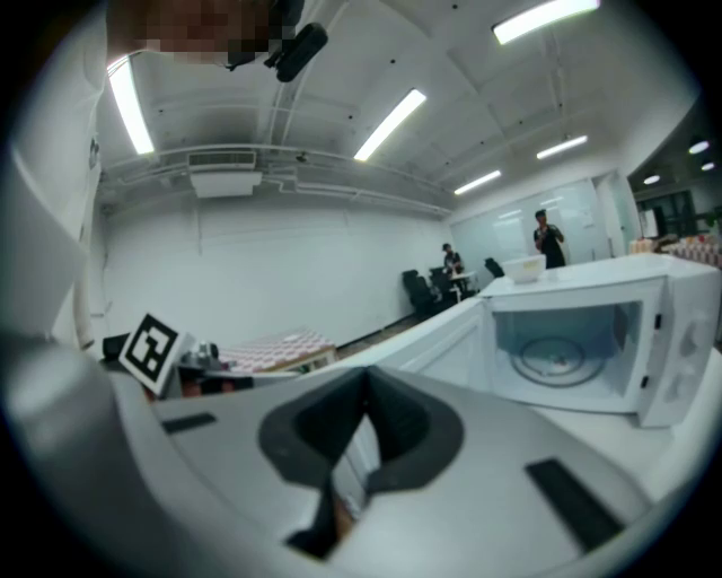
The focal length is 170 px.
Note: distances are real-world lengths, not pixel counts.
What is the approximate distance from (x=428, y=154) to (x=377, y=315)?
4172mm

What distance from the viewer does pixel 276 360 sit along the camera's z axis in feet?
3.088

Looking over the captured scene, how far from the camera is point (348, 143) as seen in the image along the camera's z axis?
273.2 centimetres

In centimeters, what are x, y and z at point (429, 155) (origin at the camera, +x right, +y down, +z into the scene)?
(165.3, -330.9, 358.0)

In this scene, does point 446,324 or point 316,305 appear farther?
point 316,305

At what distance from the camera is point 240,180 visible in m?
1.906

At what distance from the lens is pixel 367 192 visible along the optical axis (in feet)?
10.211

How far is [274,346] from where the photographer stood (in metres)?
1.270

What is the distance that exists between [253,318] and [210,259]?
3.869 ft

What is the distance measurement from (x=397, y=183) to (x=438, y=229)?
209.0 centimetres

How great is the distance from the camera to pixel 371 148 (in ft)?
6.456

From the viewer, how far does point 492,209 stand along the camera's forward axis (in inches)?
164.44

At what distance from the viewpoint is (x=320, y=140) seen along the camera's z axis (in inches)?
99.63

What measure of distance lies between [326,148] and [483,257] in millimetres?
5190

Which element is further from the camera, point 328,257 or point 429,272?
point 429,272

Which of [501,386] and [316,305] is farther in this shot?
[316,305]

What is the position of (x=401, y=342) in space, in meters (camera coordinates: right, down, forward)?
(0.046, 0.074, 0.207)

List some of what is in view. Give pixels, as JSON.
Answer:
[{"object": "microwave", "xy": [586, 350]}]
